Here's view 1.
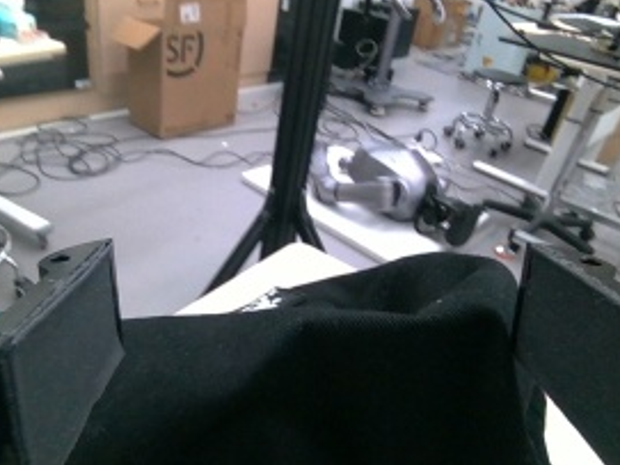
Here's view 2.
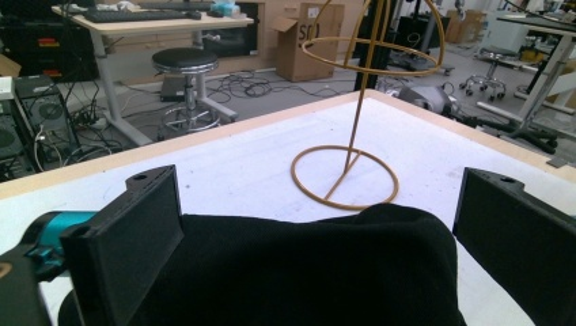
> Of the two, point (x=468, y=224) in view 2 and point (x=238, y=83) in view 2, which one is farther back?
Point (x=238, y=83) in view 2
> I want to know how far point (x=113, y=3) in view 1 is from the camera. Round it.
2.3 m
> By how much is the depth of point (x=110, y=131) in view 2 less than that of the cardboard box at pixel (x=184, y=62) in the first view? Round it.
0.6 m
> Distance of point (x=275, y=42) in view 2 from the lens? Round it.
2.8 m
